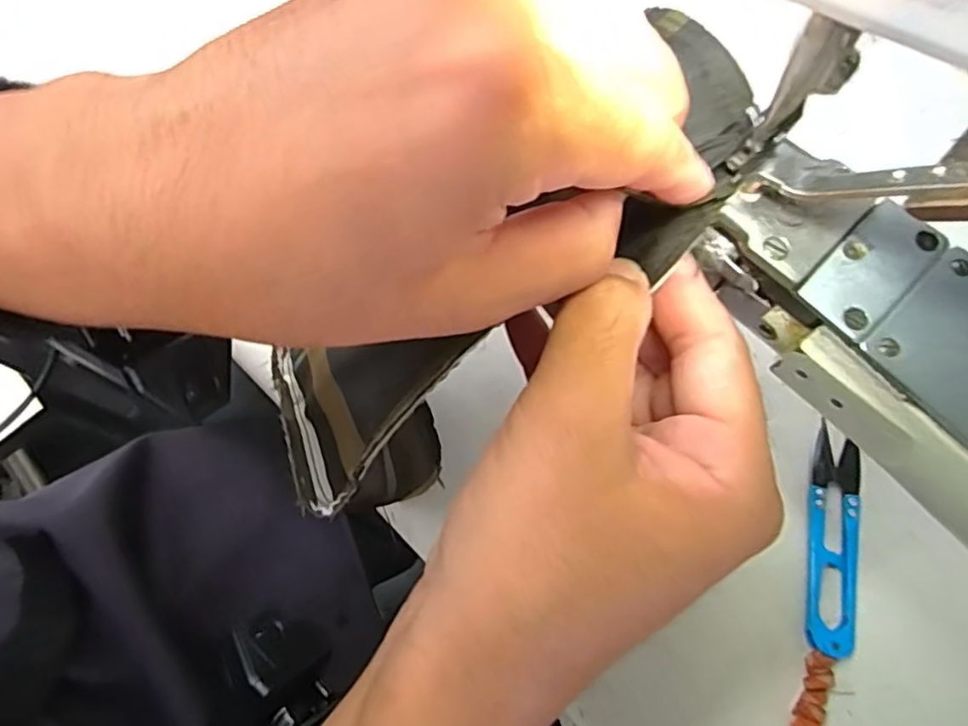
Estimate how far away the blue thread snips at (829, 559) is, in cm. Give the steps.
Edge pixels: (826, 424), (823, 654)
True size ≈ 9.9 cm
Size in pixels = √((826 − 823)² + (654 − 424)²) = 230 px
Focal length ≈ 650 px
Depth = focal length × true size / size in pixels = 650 × 9.9 / 230 = 28.0 cm
